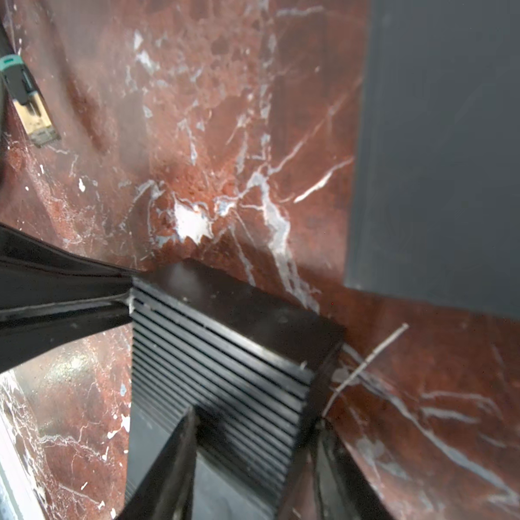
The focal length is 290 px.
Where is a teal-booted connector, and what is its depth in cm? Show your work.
Location: (27, 102)
Opposite edges: (7, 55), (47, 143)
Apparent size = sqrt((47 - 7)^2 + (143 - 55)^2) = 97 px
True size: about 4.6 cm
Distance from the camera = focal length * true size / apparent size = 290 * 4.6 / 97 = 13.8 cm
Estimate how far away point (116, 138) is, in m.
0.133
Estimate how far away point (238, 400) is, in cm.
8.4
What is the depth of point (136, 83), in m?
0.121
